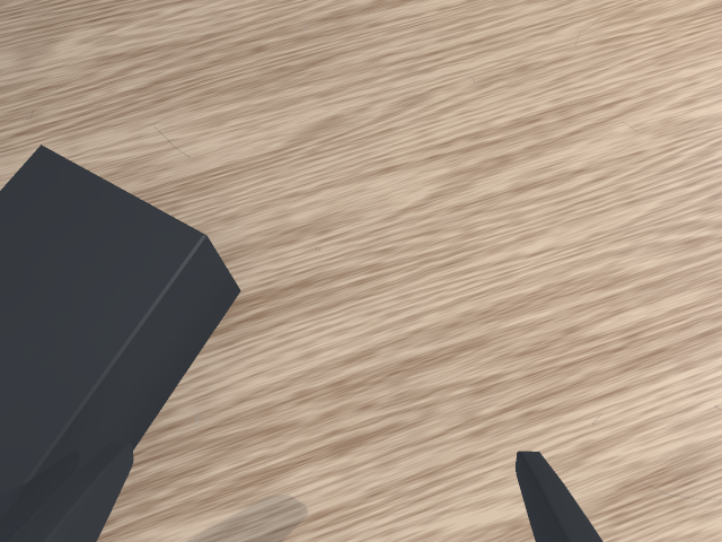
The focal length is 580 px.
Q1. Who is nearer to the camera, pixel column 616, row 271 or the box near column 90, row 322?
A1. That's the box near column 90, row 322.

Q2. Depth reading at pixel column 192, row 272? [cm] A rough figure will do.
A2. 18 centimetres.

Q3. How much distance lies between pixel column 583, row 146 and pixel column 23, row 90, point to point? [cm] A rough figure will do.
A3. About 25 centimetres apart.

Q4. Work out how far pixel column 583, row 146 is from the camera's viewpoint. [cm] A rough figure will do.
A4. It's 25 centimetres away.

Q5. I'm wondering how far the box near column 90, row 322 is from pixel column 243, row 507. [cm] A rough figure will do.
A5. 8 centimetres

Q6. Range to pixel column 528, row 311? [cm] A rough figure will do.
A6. 22 centimetres from the camera.

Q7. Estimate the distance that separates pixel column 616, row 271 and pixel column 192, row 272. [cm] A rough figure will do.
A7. About 16 centimetres apart.

